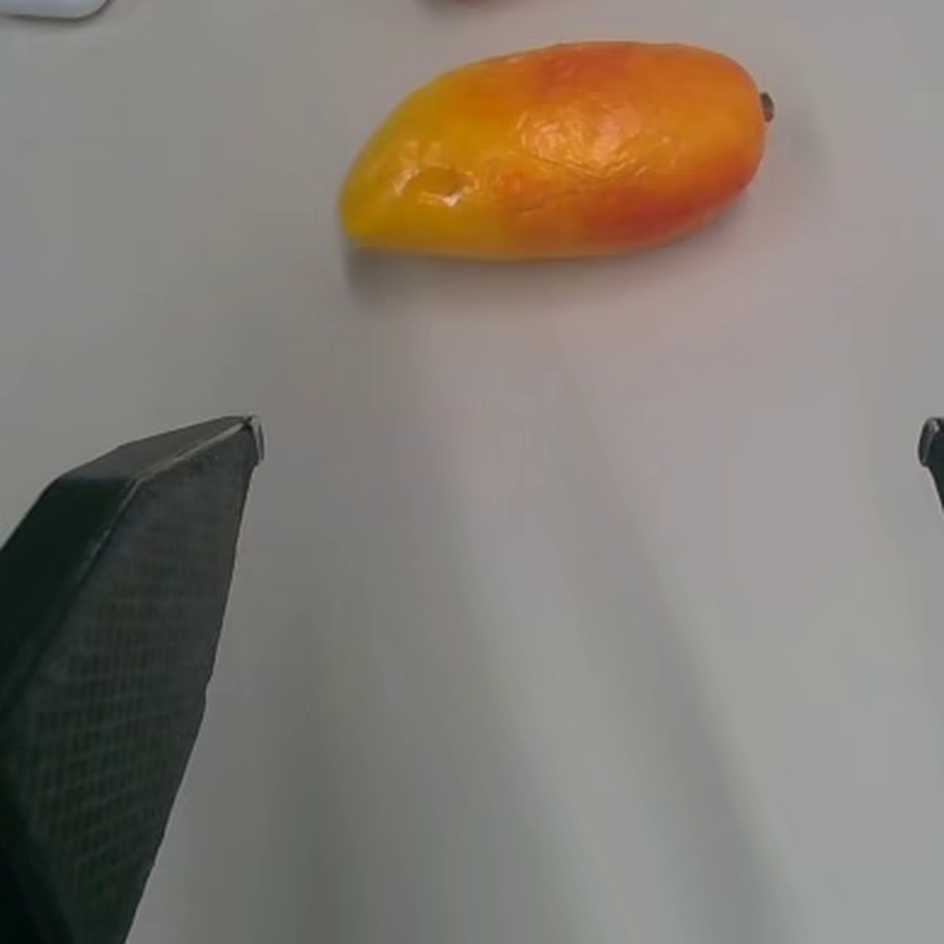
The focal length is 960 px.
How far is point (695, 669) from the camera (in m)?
0.215
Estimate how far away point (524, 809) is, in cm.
20.5
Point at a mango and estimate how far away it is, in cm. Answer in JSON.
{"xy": [572, 151], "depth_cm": 22.9}
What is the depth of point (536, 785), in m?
0.207
